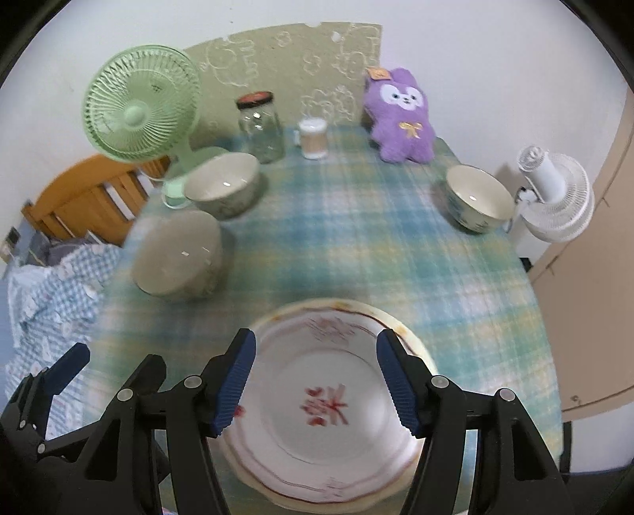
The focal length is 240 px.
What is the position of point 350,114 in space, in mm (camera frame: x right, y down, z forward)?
(83, -370, 485)

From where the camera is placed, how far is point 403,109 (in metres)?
0.367

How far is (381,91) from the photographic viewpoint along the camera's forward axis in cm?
36.9

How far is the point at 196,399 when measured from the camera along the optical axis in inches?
2.62

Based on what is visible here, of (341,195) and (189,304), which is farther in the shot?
(341,195)

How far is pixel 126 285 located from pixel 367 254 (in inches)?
15.29

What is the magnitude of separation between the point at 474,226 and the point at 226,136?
1.877 ft

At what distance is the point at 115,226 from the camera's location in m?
0.681

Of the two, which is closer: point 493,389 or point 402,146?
point 493,389

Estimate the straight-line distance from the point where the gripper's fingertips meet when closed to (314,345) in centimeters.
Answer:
10.1

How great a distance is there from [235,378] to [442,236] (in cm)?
34.0

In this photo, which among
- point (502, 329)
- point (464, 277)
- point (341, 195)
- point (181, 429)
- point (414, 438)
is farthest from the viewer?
point (341, 195)

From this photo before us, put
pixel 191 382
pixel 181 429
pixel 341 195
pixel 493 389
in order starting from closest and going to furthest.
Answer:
pixel 181 429, pixel 191 382, pixel 493 389, pixel 341 195

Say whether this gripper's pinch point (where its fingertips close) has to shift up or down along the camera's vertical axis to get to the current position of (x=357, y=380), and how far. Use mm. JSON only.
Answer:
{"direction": "down", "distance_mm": 65}

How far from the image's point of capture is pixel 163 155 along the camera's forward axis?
0.337m

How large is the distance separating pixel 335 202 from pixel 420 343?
25.4 cm

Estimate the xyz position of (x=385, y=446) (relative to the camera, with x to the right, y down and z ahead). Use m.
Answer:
(0.060, 0.149, 0.163)

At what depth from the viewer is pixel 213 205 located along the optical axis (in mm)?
311

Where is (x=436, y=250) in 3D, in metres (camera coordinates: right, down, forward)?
(0.170, -0.030, 0.315)

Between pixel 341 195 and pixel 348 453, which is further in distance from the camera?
pixel 341 195

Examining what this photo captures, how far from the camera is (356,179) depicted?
0.406 metres

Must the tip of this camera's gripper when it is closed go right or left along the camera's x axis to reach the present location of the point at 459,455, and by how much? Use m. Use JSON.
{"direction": "right", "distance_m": 0.037}

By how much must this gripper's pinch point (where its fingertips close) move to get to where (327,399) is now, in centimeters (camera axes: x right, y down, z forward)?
(1.0, 8.1, 7.3)

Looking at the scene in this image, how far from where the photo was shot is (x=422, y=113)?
37.3 cm

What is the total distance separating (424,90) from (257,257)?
53.2cm

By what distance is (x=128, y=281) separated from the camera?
0.323 m

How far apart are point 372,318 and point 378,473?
0.142 metres
